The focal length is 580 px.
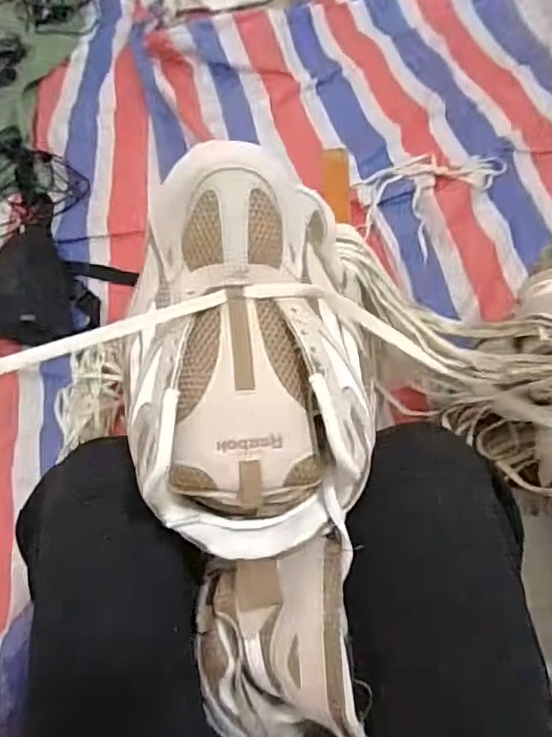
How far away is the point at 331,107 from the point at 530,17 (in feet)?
1.608

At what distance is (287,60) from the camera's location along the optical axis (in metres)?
1.325

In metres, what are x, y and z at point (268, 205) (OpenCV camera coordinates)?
(-0.004, -0.094, 0.335)

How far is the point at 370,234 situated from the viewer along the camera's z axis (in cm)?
108.3

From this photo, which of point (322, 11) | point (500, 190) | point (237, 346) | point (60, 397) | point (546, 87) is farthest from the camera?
point (322, 11)

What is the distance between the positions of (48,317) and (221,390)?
831mm

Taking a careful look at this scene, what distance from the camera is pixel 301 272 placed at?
35.3cm

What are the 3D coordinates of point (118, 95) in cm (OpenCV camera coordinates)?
(-36.6, -63.4, 133.9)

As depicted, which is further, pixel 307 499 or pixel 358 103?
pixel 358 103

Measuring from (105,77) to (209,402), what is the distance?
1326 mm

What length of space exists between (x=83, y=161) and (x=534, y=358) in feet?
3.353

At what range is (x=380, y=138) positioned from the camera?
3.880ft

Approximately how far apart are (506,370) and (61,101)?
118.5 cm

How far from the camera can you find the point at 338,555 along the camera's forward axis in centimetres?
34.9

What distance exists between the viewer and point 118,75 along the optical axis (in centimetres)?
136.6

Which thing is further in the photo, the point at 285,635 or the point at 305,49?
the point at 305,49

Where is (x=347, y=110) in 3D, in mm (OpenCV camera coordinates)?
(153, -554, 1254)

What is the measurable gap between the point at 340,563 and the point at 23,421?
0.777 meters

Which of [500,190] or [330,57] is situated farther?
[330,57]

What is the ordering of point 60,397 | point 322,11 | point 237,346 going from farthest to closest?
point 322,11 → point 60,397 → point 237,346

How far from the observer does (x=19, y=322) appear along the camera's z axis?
1.036 m

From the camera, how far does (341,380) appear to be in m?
0.326

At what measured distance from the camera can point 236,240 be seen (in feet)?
1.075
